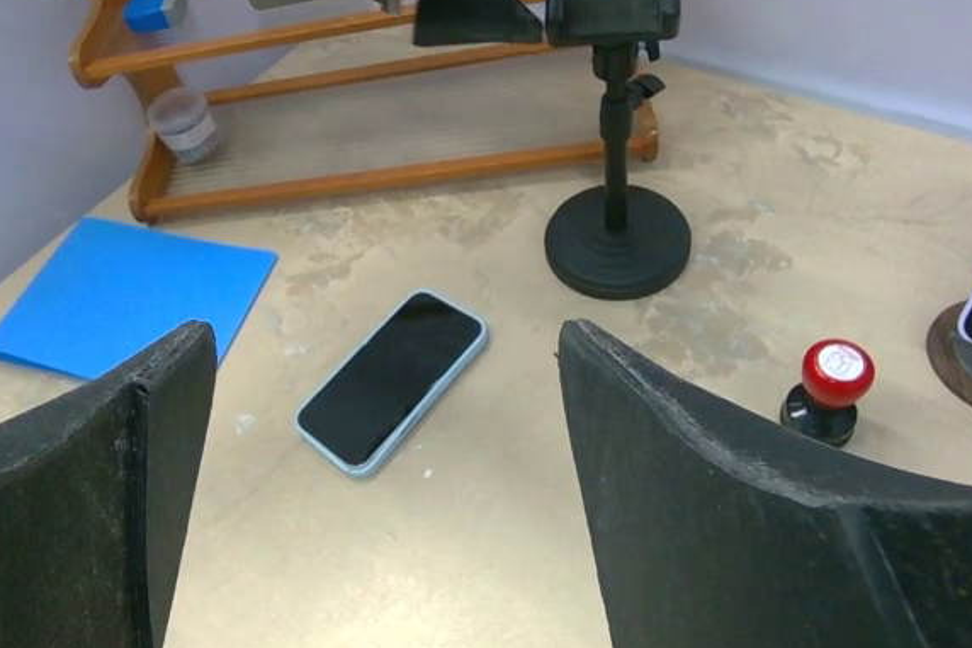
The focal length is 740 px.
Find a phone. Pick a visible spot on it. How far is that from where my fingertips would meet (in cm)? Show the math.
Where the fingertips would meet: at (386, 334), depth ≈ 15.0 cm
Phone: at (357, 417), depth ≈ 52.9 cm
Forward = object depth − fingertip depth = 52.9 − 15.0 = 37.9 cm
Right of the fingertips ≈ -2.5 cm
Down from the fingertips ≈ 9.8 cm
Total distance = √(forward² + right² + down²) = √(37.9² + (-2.5)² + 9.8²) = 39.2 cm
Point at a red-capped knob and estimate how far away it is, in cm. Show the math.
Location: (838, 369)
Edge pixels: (838, 339), (838, 407)
Size in the image = 407 − 339 = 68 px
Physical size ≈ 3.8 cm
Depth = focal length × physical size ÷ size in the image = 740 × 3.8 ÷ 68 = 41.4 cm
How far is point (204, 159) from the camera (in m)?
0.77
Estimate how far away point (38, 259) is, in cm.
74.5
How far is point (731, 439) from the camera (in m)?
0.09
